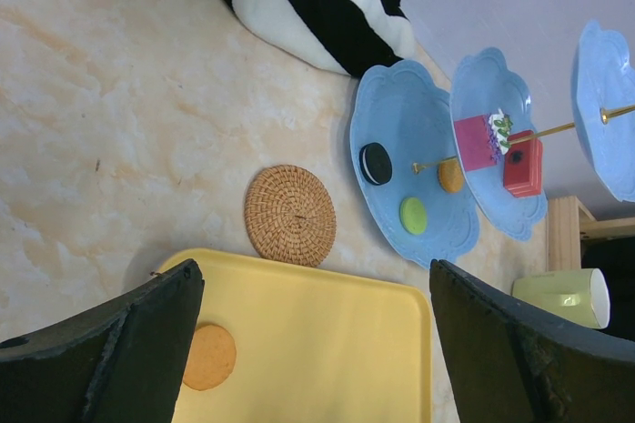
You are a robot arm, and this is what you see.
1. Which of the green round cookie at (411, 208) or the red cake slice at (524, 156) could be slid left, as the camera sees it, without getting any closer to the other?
The green round cookie
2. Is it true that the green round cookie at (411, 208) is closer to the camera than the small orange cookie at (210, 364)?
No
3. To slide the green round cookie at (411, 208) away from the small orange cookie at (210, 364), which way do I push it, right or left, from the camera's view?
Right
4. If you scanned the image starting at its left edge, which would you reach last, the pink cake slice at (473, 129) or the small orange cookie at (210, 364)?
The pink cake slice
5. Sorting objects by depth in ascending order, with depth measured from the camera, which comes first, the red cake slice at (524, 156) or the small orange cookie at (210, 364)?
The small orange cookie
